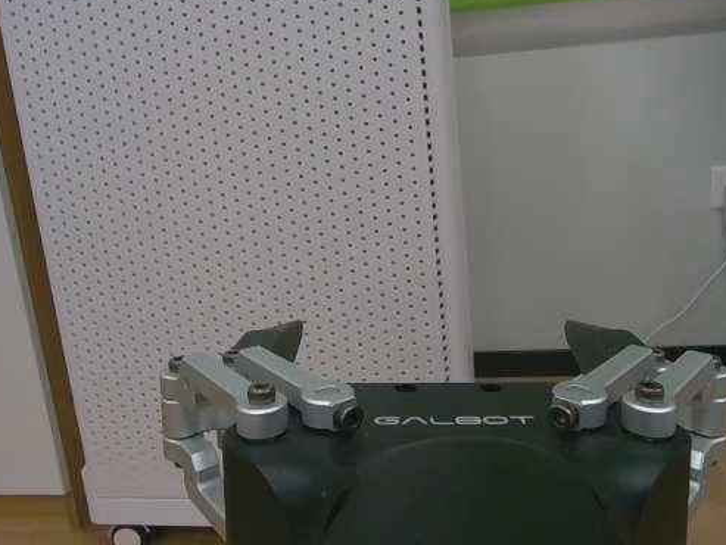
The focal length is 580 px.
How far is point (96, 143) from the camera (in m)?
0.719
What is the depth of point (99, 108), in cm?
70.9
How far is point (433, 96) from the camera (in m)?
0.659
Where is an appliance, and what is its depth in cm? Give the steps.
Pixel: (211, 162)
Edge pixels: (31, 184), (459, 151)
Size in pixels = √((459 − 31)² + (184 − 151)²) = 429 px
Actual size ≈ 54.9 cm
Distance = focal length × actual size / size in pixels = 580 × 54.9 / 429 = 74.2 cm
